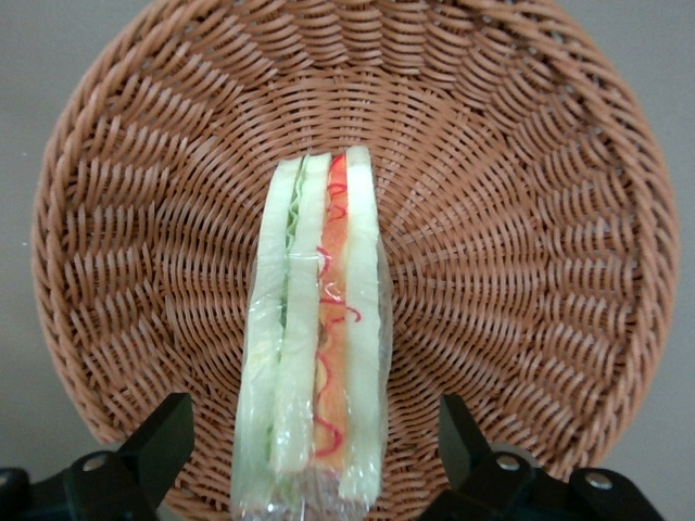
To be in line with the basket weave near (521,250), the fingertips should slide 10.3 centimetres to the right.
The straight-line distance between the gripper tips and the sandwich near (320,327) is 3.3 centimetres.
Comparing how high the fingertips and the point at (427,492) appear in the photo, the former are higher.
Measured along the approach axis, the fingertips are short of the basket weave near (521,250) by 6.7 centimetres.
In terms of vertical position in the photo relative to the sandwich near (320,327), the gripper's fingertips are further down.
